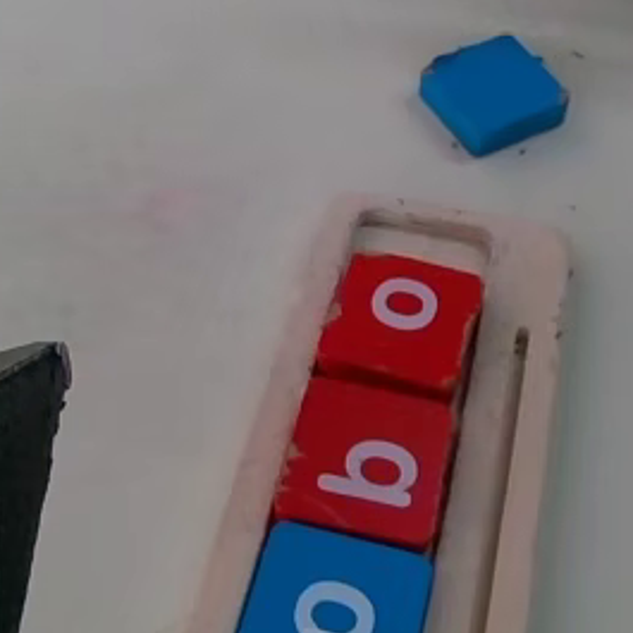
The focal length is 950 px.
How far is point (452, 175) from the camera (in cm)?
24.4
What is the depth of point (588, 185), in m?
0.242
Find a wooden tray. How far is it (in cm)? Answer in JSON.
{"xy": [502, 519], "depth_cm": 18.3}
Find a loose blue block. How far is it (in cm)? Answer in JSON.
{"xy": [493, 96], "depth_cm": 24.9}
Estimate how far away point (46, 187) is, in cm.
23.8
